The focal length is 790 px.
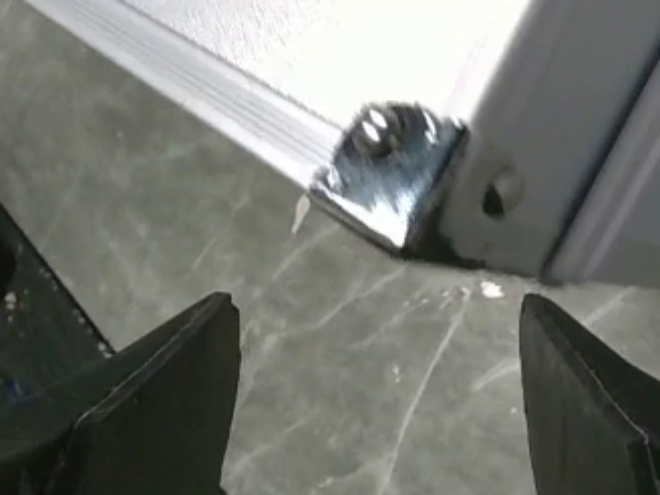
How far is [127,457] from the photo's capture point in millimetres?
95

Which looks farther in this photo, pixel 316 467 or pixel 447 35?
pixel 316 467

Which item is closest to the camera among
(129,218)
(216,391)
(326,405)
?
(216,391)

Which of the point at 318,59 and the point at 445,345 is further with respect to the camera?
the point at 445,345

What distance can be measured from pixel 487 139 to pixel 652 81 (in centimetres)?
3.6

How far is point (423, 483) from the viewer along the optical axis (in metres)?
0.264

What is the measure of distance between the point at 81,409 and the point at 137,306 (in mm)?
281

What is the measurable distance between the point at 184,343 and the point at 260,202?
208 millimetres

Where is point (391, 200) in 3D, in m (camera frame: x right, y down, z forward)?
(0.008, -0.006, 0.096)

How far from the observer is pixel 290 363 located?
12.05 inches

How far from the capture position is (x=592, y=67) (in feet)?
0.341

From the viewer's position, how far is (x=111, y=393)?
0.098 metres

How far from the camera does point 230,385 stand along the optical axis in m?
0.144

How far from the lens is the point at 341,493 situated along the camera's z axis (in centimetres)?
28.6

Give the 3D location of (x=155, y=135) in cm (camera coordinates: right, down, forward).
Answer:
(-7.9, -5.1, 37.0)

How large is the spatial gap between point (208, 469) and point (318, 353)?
0.169 meters

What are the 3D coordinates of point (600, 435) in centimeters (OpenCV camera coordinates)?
(2.9, 2.0, 8.4)

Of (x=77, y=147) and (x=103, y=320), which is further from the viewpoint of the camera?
(x=77, y=147)

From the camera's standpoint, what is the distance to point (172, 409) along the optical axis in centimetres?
11.0

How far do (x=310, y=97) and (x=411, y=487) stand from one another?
18.8cm

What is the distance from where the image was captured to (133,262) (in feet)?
1.222

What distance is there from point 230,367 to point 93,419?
5.4 cm

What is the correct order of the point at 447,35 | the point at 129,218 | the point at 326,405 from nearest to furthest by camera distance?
the point at 447,35 < the point at 326,405 < the point at 129,218
